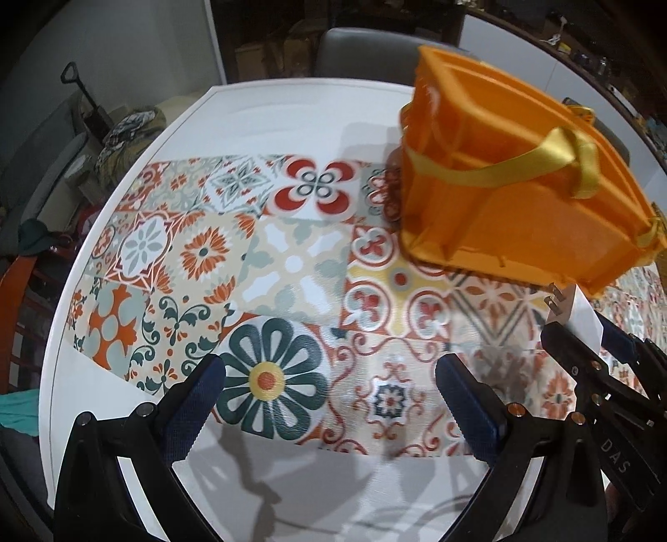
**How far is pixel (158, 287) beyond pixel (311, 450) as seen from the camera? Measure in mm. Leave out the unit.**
54

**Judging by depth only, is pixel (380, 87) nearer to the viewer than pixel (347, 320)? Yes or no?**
no

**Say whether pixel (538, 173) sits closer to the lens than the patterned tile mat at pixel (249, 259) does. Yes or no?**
yes

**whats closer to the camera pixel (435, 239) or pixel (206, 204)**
pixel (435, 239)

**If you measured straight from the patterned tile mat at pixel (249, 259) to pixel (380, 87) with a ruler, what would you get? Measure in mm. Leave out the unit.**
436

